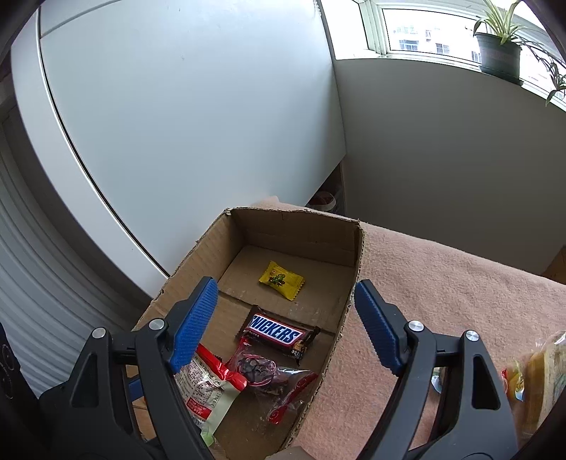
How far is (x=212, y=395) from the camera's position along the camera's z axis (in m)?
0.12

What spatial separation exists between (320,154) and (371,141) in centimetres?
19.3

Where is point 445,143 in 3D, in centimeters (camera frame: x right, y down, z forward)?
(44.3, -22.0, 44.8)

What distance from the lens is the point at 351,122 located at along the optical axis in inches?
23.25

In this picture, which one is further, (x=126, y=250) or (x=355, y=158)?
(x=355, y=158)

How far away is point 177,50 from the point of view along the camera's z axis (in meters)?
0.19

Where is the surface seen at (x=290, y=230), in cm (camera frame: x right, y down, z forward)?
(0.7, 0.7, 24.1)

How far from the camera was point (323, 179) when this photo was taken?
23.29 inches

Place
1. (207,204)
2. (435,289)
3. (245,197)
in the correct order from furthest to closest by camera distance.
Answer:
1. (245,197)
2. (207,204)
3. (435,289)

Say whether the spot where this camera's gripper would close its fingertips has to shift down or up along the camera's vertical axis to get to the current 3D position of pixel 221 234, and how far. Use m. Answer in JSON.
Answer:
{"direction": "up", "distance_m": 0.023}

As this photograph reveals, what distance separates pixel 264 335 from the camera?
0.576 ft

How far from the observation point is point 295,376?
0.461ft

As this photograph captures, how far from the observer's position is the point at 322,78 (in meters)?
0.46

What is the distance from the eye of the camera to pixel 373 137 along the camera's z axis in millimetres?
583

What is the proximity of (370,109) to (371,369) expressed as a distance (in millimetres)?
614

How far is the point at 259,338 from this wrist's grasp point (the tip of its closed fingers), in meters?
0.09

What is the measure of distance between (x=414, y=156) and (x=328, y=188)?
1.087 feet

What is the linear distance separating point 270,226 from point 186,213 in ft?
0.40

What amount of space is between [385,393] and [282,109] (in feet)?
1.50

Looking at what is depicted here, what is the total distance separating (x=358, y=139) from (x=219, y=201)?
499 millimetres

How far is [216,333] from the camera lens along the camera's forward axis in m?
0.20

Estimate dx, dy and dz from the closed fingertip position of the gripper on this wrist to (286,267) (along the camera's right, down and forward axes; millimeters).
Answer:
(1, 14, 121)

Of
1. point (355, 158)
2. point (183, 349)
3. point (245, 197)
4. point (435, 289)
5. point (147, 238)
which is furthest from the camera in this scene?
point (355, 158)

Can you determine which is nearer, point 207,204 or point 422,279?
point 422,279

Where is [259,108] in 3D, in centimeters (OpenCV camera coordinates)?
(-4.3, -19.8, 33.8)

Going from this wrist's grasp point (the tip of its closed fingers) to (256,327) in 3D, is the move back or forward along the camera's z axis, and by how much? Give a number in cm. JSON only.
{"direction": "forward", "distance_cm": 5.5}
